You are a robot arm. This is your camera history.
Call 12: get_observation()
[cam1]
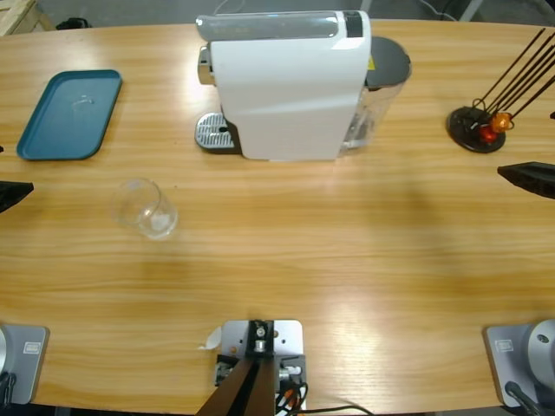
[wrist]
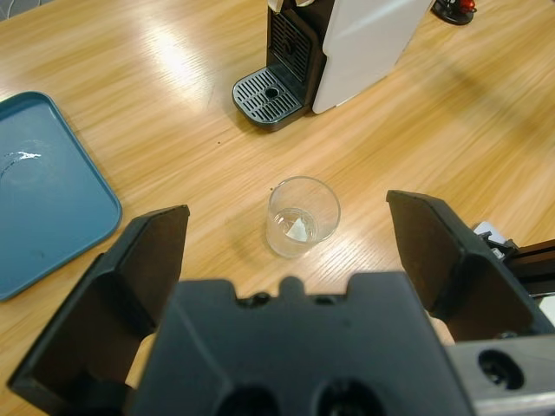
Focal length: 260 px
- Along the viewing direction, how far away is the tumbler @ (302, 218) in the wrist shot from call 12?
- 341 mm
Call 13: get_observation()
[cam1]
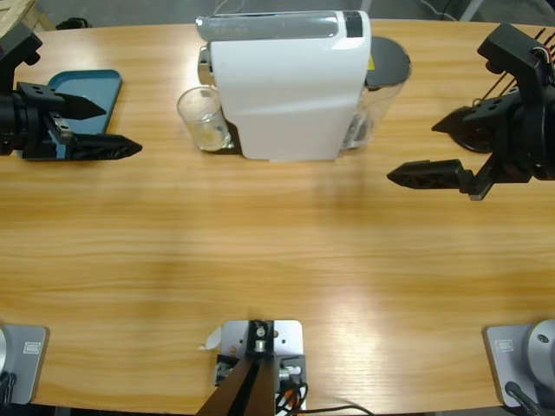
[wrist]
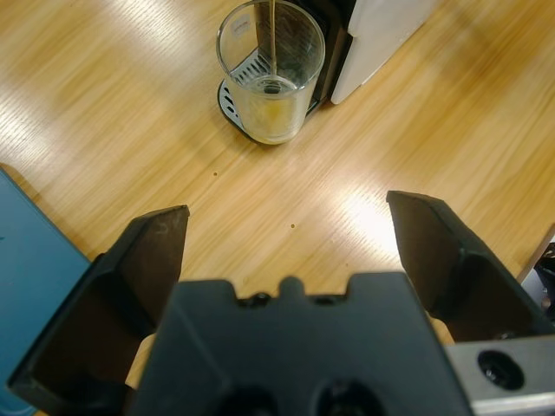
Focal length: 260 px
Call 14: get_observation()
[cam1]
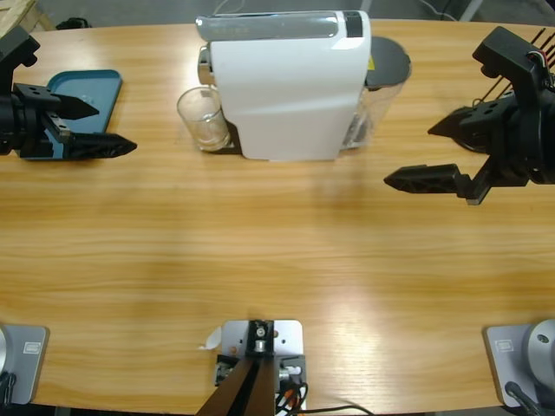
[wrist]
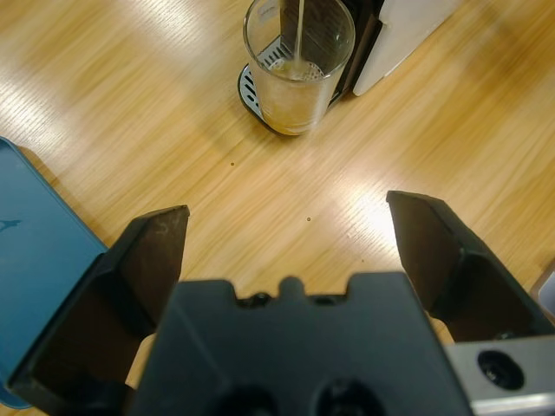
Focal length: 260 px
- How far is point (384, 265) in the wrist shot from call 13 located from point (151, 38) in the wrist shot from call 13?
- 357 mm
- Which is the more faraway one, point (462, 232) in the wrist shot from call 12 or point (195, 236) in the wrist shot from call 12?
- point (195, 236) in the wrist shot from call 12
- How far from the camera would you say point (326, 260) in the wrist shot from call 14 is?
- 265 mm
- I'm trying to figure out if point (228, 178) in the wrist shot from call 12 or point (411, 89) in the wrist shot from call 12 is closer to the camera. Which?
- point (228, 178) in the wrist shot from call 12
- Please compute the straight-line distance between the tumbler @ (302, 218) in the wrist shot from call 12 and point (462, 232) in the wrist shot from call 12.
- 264 mm
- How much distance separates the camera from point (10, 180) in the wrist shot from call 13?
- 253 mm
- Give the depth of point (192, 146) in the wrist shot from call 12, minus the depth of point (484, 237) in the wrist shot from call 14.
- 78 mm
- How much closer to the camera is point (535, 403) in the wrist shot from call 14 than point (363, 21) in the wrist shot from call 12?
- 236 mm
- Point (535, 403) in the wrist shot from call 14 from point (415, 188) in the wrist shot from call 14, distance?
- 263 mm
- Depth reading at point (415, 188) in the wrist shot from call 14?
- 275 mm
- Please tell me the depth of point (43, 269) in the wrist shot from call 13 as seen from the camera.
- 250 mm
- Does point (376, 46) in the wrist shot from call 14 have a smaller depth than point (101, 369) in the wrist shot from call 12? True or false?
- false
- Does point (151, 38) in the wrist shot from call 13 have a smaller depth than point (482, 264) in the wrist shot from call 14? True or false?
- false
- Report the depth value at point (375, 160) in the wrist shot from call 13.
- 285 mm
